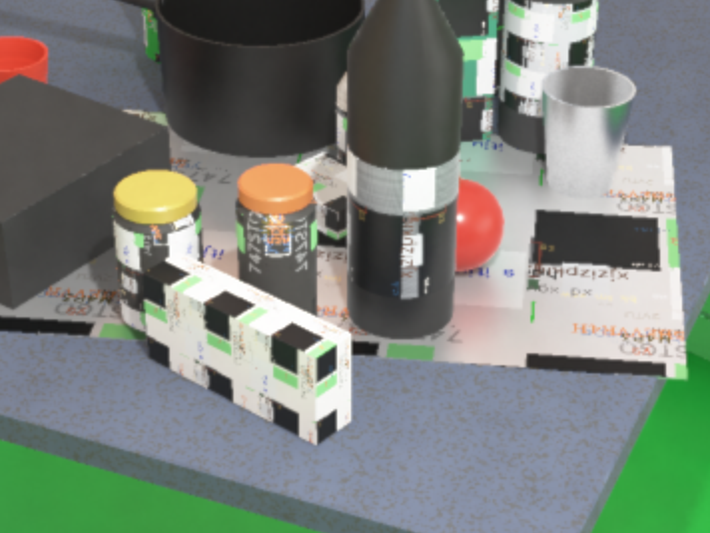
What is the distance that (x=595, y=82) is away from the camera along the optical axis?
1582mm

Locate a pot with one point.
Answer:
(232,78)

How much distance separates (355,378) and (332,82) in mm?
387

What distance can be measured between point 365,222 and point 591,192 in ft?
1.045

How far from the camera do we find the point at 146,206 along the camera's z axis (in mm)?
1319

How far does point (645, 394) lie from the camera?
131.5cm

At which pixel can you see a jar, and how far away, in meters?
(278,234), 1.296 meters

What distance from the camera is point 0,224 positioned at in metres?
1.367

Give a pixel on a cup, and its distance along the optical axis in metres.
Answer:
(585, 128), 1.522 metres

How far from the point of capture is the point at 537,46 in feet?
5.206

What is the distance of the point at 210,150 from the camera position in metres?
1.643

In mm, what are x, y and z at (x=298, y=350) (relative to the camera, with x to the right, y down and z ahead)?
(-41, 60, 1225)

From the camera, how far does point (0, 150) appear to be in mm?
1464

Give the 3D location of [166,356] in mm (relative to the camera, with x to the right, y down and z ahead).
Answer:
(-146, 70, 1335)

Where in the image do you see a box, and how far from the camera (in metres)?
(2,186), 1.413 metres

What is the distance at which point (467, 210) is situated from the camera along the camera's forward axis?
1.418 meters

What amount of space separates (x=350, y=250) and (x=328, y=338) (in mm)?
147
